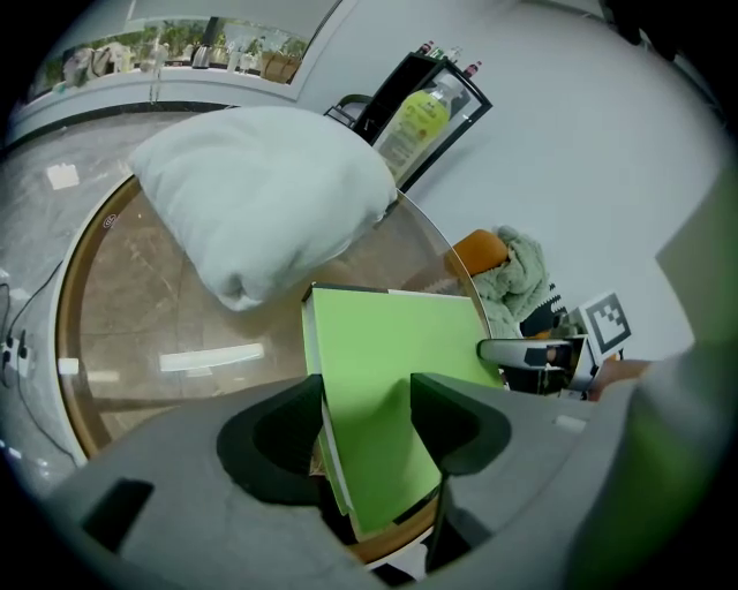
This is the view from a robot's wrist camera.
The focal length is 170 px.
- Estimate depth: the point at (305, 425). Give it in meters. Just the number.
= 0.065
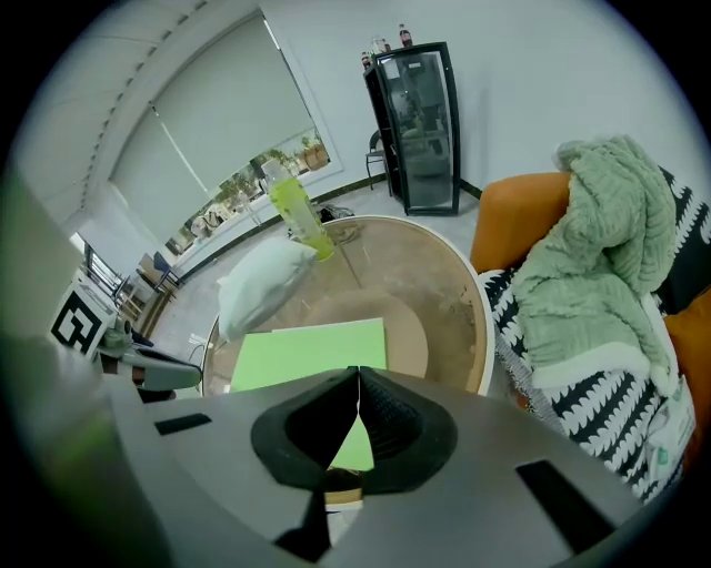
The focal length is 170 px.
- Estimate depth: the book located at (311, 354). Give it in meters. Just the number.
= 0.199
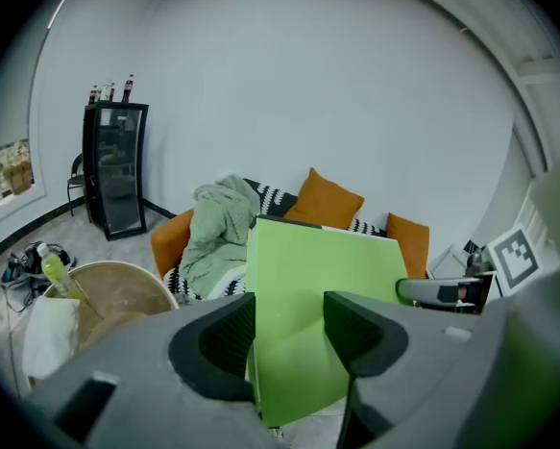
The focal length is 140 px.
- Estimate depth: the point at (220, 189). Give it in meters. Just the number.
= 0.724
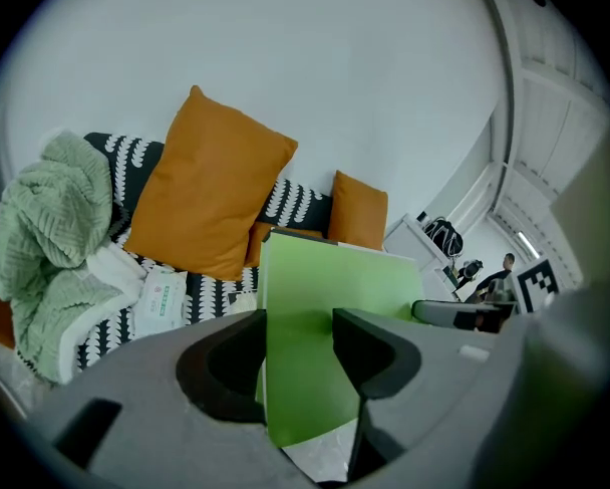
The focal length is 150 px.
- Estimate depth: the sofa located at (280, 209). Give it in meters. Just the number.
= 0.622
